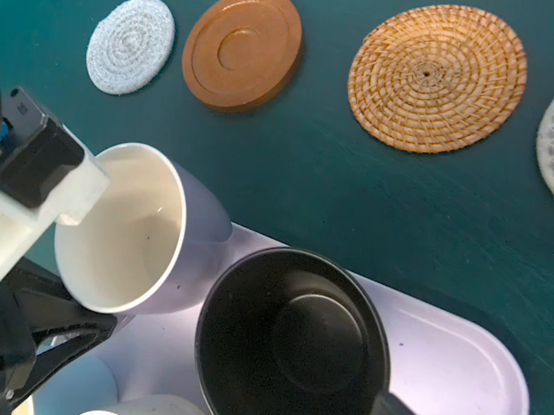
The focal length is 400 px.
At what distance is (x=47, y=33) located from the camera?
43.9 cm

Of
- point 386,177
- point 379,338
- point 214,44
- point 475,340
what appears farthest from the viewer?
point 214,44

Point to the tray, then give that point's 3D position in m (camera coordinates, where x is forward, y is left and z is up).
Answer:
[456,367], at (0.272, -0.099, -0.087)

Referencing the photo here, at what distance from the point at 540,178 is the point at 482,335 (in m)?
0.097

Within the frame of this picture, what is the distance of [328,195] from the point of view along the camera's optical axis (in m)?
0.316

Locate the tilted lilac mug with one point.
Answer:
[138, 230]

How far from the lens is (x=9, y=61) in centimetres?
44.6

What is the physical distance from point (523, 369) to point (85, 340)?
24.2 cm

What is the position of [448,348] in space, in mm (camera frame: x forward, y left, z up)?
(275, -96, -77)

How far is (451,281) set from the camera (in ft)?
0.940

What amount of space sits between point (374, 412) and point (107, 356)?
28.2 centimetres

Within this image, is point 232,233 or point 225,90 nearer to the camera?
point 232,233

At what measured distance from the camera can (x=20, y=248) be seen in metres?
0.136

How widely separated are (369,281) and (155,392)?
0.177 metres

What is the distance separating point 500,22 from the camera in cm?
31.4

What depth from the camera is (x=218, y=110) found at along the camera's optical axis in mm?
351

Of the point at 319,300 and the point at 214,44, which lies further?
the point at 214,44

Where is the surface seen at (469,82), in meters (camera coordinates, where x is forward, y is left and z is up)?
(0.309, -0.124, 0.080)

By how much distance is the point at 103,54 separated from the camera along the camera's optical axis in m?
0.398

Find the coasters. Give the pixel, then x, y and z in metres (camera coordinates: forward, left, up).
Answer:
(437, 76), at (0.314, -0.106, 0.087)
